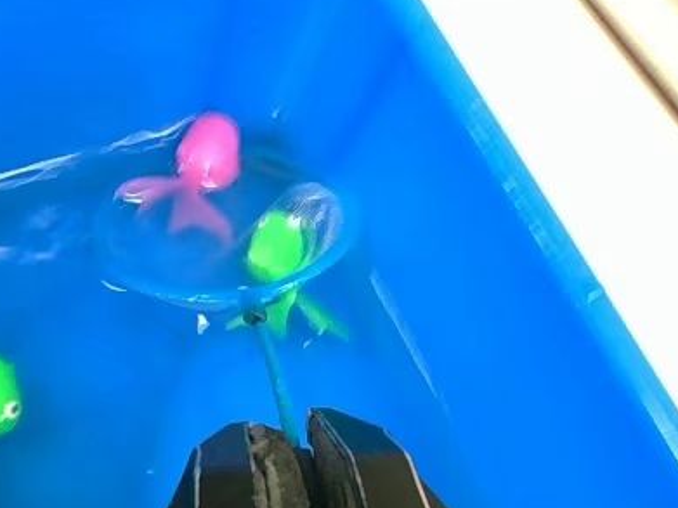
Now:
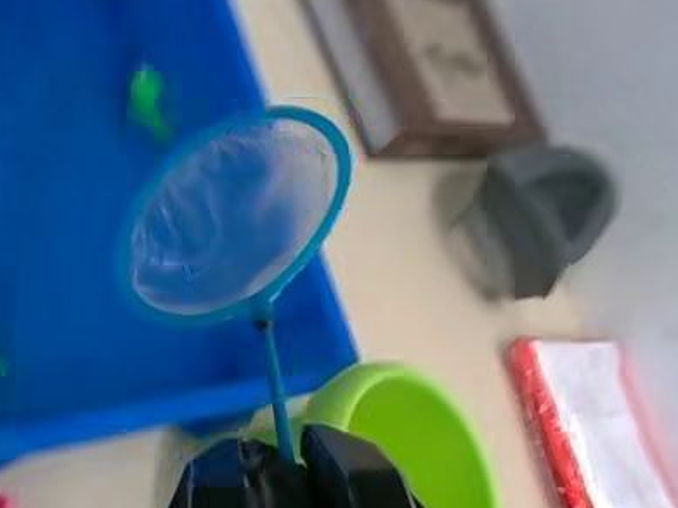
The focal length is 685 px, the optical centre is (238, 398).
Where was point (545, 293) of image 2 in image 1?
out of view
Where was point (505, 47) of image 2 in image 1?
out of view
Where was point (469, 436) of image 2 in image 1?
out of view
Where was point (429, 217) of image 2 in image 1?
out of view
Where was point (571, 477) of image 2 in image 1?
out of view
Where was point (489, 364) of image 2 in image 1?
out of view
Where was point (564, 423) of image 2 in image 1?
out of view
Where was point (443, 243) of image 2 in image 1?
out of view
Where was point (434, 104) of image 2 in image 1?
out of view
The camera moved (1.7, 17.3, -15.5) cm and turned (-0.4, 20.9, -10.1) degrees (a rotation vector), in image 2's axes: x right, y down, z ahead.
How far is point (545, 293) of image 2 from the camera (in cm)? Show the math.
Match in image 1: out of view, so can't triangulate
Depth ≈ 53.4 cm
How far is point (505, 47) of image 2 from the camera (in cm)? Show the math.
Match in image 1: out of view, so can't triangulate
Depth ≈ 68.6 cm
